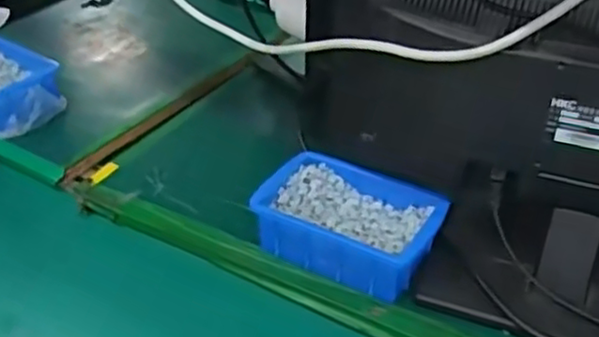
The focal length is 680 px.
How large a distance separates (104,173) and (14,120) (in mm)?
142

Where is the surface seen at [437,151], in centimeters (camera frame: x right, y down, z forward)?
(11.3, -1.4, 55.7)

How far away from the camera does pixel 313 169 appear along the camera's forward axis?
618mm

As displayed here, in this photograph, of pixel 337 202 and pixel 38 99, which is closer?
pixel 337 202

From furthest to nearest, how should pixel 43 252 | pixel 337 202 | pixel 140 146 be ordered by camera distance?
pixel 43 252, pixel 140 146, pixel 337 202

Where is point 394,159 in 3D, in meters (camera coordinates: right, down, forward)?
(0.081, -0.008, 0.579)

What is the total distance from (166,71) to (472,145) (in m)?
0.544

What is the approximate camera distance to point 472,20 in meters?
0.501

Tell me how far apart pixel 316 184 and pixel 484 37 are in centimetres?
19.7

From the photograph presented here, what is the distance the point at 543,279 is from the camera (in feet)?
1.741

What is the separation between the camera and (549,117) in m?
0.492

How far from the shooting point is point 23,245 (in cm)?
81.2

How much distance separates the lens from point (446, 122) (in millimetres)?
541

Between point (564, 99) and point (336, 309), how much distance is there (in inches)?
9.44

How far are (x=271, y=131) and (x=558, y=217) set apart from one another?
334 millimetres

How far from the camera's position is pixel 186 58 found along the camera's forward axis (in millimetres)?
972

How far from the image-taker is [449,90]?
1.728 ft

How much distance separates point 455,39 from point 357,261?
0.188 m

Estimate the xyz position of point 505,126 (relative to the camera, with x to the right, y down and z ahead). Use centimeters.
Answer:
(15.5, -3.2, 51.3)

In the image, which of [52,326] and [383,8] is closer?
[383,8]

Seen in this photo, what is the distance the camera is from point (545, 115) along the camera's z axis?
49.3 cm

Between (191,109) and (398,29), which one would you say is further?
(191,109)

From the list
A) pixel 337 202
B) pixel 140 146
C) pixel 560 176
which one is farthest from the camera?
pixel 140 146
